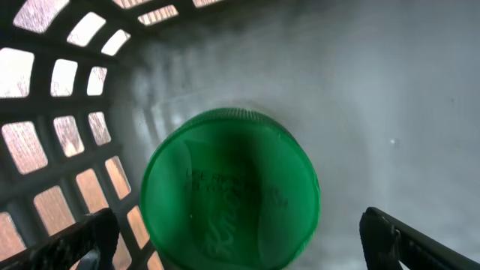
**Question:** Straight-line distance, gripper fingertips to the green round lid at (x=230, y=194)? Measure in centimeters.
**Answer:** 1.6 cm

